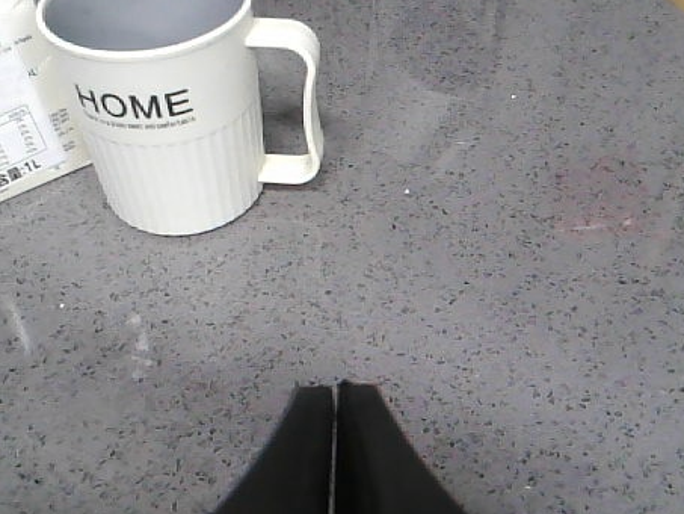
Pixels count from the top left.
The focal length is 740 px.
### Where along the depth axis is point (41, 102), counting from the camera, in cm? Reply in plain English.
Along the camera's viewing axis, point (41, 102) is 33.2 cm out.

### From the camera, how far is point (610, 232), in cm? Reply in plain English.
The estimated depth of point (610, 232) from the camera is 33.6 cm.

### what is distance between point (610, 232) and point (41, 102)
Measure in cm. Reply in plain English.
The distance of point (610, 232) from point (41, 102) is about 26.1 cm.

### Give me the direct distance from point (491, 97) to point (104, 38). Measure in cm. Reply in plain English.
The Euclidean distance from point (491, 97) to point (104, 38) measures 20.1 cm.

### Please tell me the depth of point (156, 489) as seen from the camera. Measure in cm. Reply in plain English.
Along the camera's viewing axis, point (156, 489) is 25.5 cm out.

### For this photo, is point (104, 38) or point (491, 97) closer to the camera? Reply in plain English.
Between point (104, 38) and point (491, 97), the one more in the foreground is point (104, 38).

### Range to point (396, 212), in cm? Reply in plain English.
Seen from the camera, point (396, 212) lies at a depth of 34.5 cm.

### How far off is point (104, 242) from whoever took this picture, in cm? Reply in plain English.
Relative to the camera, point (104, 242) sits at a depth of 33.3 cm.

